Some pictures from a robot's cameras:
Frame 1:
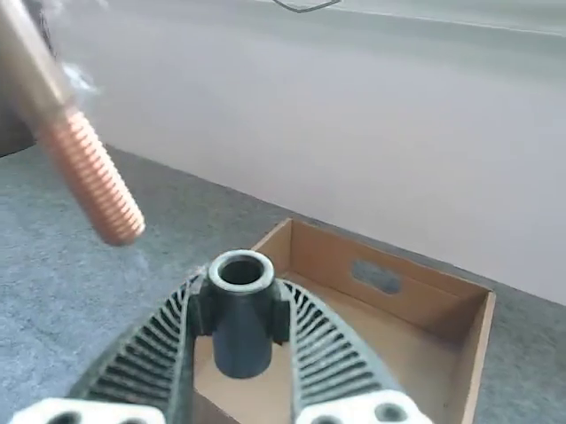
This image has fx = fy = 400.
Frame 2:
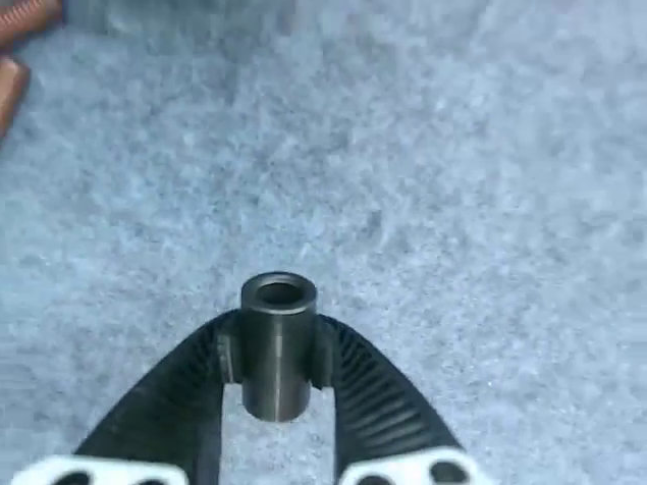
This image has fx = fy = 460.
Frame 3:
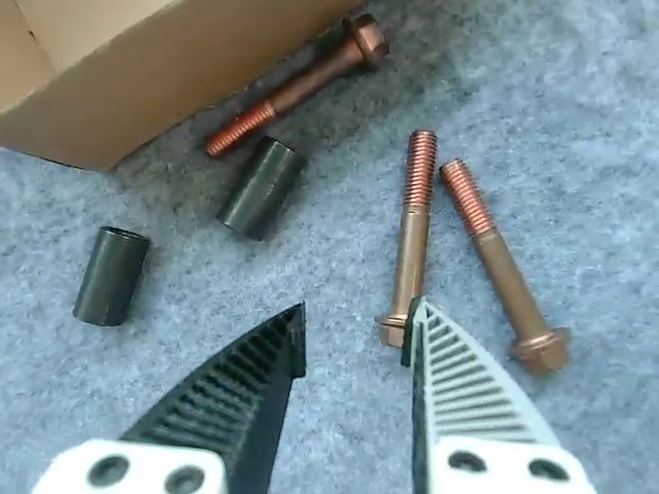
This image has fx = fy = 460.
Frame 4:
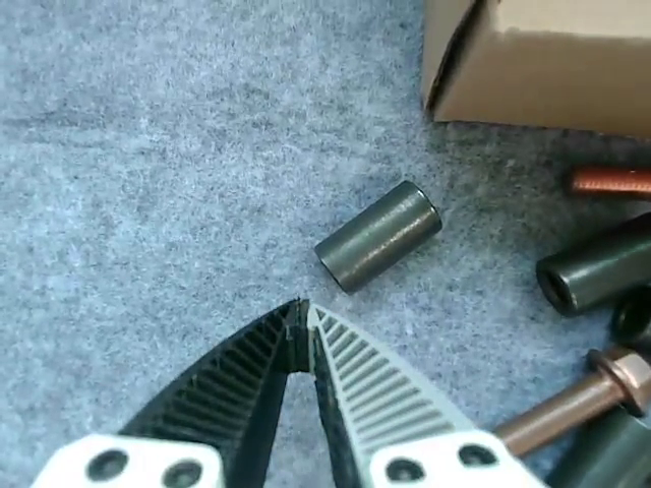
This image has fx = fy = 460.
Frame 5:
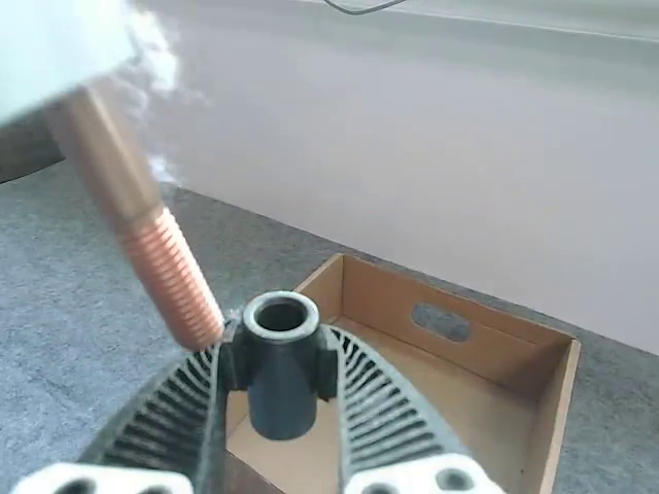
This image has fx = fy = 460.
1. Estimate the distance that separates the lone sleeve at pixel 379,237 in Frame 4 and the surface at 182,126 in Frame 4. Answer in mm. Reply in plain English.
My estimate is 72 mm.
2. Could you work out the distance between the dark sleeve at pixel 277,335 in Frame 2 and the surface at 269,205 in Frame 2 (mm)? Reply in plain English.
57 mm or so.
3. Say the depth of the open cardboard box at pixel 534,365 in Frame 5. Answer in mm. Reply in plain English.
I'd say 347 mm.
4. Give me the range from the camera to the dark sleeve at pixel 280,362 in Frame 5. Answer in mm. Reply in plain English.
Depth: 108 mm.
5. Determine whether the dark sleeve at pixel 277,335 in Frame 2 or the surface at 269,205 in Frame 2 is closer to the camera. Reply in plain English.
It's the dark sleeve at pixel 277,335 in Frame 2.
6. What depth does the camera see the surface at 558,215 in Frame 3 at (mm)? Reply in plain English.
Roughly 155 mm.
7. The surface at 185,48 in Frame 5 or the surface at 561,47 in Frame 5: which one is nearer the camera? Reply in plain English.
The surface at 561,47 in Frame 5 sits closer.
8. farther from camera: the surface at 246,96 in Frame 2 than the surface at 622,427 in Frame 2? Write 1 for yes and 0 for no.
0
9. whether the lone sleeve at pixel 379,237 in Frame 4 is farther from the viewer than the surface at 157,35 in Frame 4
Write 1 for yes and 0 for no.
0
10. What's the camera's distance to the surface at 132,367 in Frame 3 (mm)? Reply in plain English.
It's about 175 mm away.
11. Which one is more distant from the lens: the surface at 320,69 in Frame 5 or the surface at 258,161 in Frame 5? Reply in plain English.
Farther: the surface at 258,161 in Frame 5
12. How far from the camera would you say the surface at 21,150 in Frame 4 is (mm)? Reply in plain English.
148 mm from the camera.
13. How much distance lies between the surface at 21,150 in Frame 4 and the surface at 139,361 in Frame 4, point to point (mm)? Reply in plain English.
The distance is about 78 mm.
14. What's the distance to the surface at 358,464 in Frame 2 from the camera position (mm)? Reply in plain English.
It's about 80 mm away.
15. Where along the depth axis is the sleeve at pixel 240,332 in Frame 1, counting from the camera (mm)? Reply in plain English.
Maybe 113 mm.
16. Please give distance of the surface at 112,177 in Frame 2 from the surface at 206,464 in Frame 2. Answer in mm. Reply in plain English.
The distance is about 102 mm.
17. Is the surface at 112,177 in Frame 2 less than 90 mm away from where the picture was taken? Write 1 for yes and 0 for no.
0
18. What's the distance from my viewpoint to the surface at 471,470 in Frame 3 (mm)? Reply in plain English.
Its depth is about 74 mm.
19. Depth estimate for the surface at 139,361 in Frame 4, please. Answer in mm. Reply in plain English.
About 140 mm.
